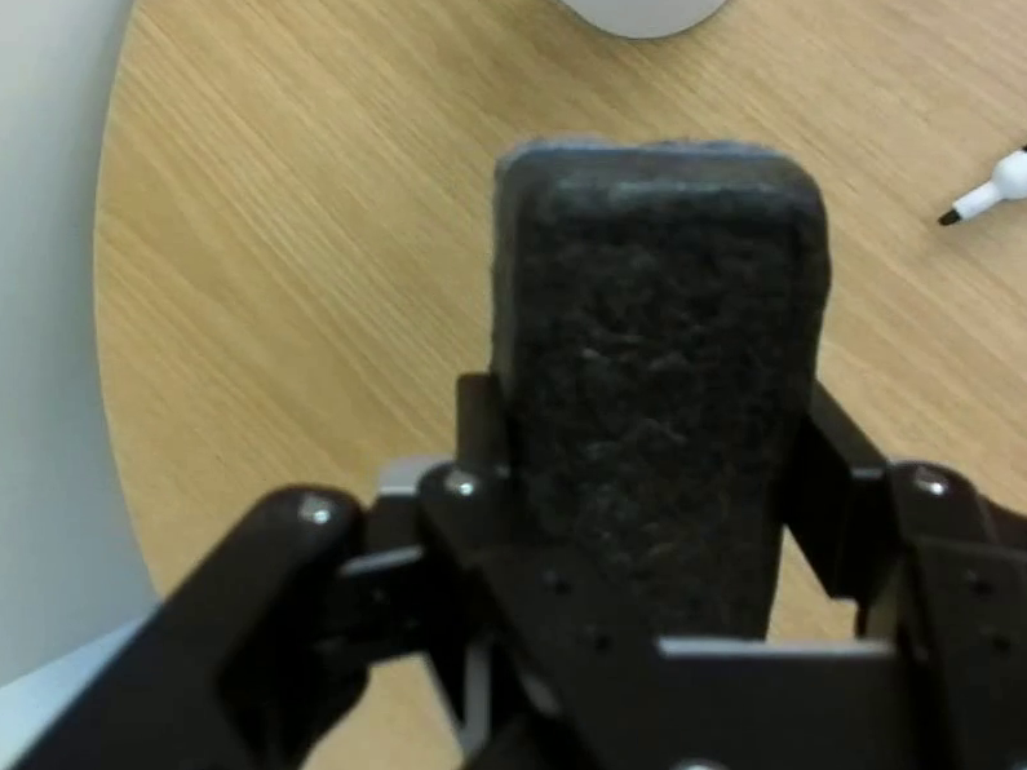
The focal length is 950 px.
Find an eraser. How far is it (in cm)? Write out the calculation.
Location: (659, 301)
Endpoints: (497, 384), (812, 391)
Size in the image = √((812 - 497)² + (391 - 384)²) = 315 px
Physical size ≈ 4.8 cm
Depth = focal length × physical size / size in the image = 950 × 4.8 / 315 = 14.5 cm
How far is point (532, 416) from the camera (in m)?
0.143
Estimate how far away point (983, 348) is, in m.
0.378
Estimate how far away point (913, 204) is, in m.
0.383
